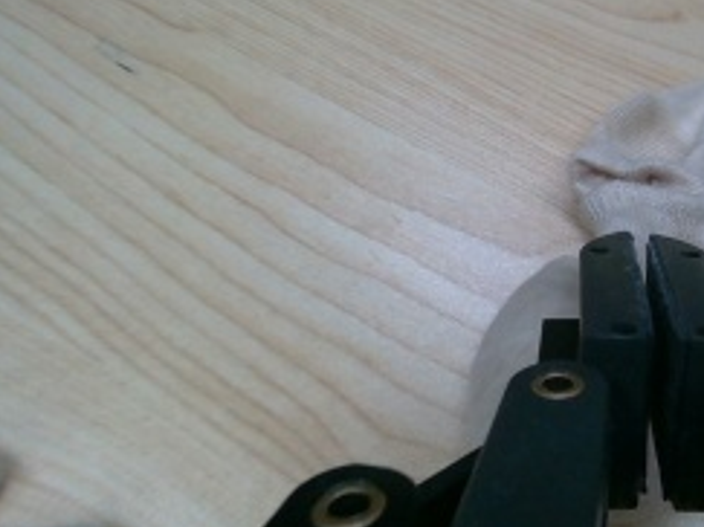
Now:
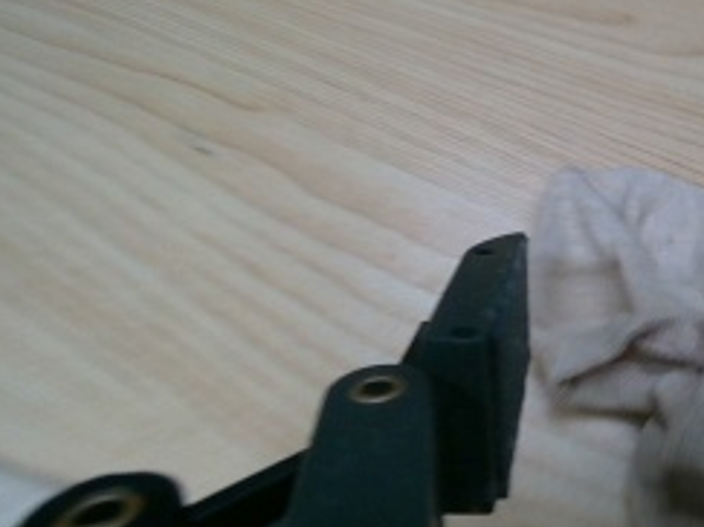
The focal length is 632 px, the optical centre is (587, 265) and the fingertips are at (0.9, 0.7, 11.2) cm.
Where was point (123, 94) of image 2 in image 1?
out of view
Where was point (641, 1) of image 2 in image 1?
out of view
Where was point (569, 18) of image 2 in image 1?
out of view
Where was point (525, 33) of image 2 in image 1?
out of view
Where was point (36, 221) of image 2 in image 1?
out of view
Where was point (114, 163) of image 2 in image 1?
[22, 71]
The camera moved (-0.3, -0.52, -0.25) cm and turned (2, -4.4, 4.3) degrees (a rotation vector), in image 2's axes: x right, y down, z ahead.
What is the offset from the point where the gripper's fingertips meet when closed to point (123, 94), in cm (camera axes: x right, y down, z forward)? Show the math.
Match in image 1: out of view, so can't triangulate
Depth by eye: about 20.3 cm
Right of the camera: about -15.1 cm
Down from the camera: about -5.6 cm
From the fingertips = (right, down, depth) - fingertips = (-15.1, -5.6, 20.3) - (0.9, 0.7, 11.2) = (-16.0, -6.3, 9.1) cm
Is that point where the fingertips would close? no
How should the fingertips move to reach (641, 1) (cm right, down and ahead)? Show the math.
Match in image 1: out of view, so can't triangulate
Depth by eye: about 22.7 cm
Right of the camera = (x - centre x) * depth / focal length = (641 - 587) * 22.7 / 632 = 1.9 cm
Down from the camera = (y - centre y) * depth / focal length = (1 - 265) * 22.7 / 632 = -9.5 cm
From the fingertips = (right, down, depth) - fingertips = (1.9, -9.5, 22.7) - (0.9, 0.7, 11.2) = (1.0, -10.2, 11.5) cm
Is that point where the fingertips would close? no
